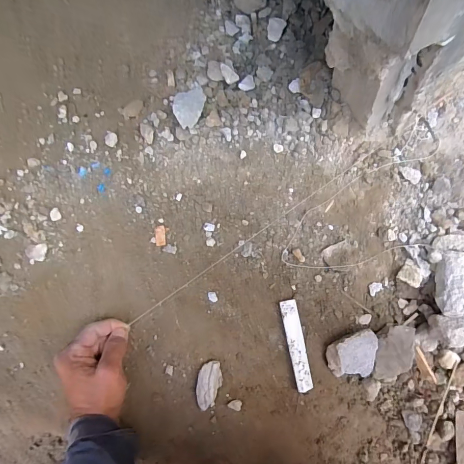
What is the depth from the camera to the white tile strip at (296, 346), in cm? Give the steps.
Edge pixels: (287, 300), (306, 393)
True size across the view ≈ 11.8 cm
Apparent size = √((306 - 287)² + (393 - 300)²) = 95 px
Focal length ≈ 360 px
Distance = focal length · true size / apparent size = 360 · 11.8 / 95 = 44.7 cm
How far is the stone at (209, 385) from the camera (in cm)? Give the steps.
Edge pixels: (213, 360), (204, 411)
True size across the view ≈ 6.5 cm
Apparent size = √((213 - 204)² + (411 - 360)²) = 52 px
Distance = focal length · true size / apparent size = 360 · 6.5 / 52 = 45.0 cm
